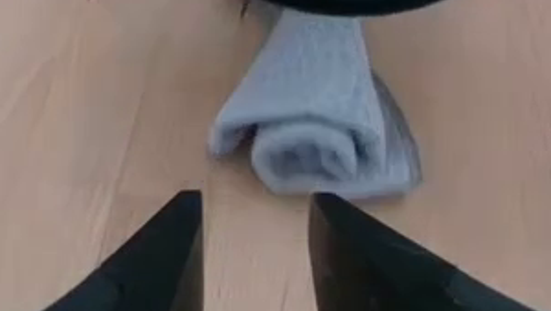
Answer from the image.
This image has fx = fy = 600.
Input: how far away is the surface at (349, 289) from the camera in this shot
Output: around 0.086 metres
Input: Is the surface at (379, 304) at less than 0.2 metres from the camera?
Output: yes
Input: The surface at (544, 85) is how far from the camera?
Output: around 0.329 metres
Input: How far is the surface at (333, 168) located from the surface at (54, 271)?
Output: around 0.134 metres
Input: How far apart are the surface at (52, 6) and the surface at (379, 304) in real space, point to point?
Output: around 0.302 metres
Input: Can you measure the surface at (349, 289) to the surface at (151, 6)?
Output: around 0.277 metres
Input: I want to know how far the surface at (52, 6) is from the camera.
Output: around 0.323 metres
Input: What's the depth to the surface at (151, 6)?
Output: around 0.330 metres
